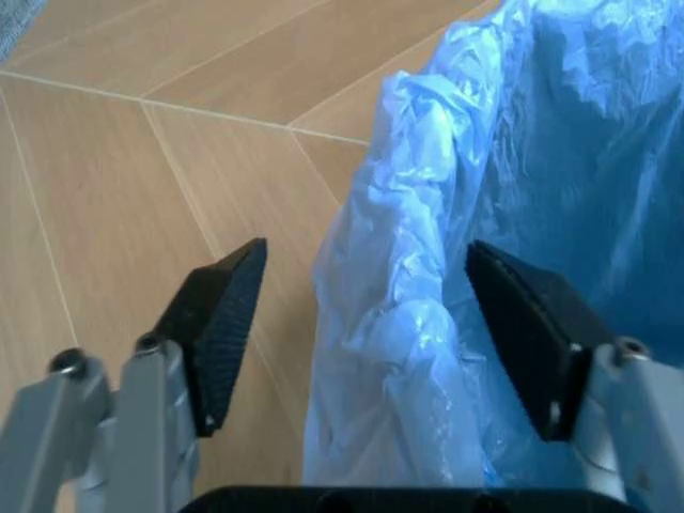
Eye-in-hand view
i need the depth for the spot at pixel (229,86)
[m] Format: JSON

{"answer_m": 0.455}

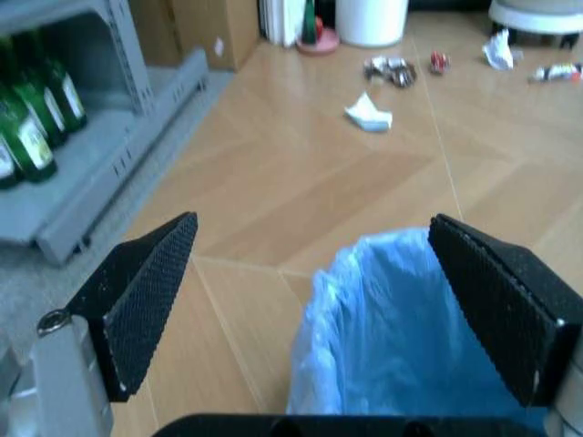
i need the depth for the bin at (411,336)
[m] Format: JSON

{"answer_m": 0.366}

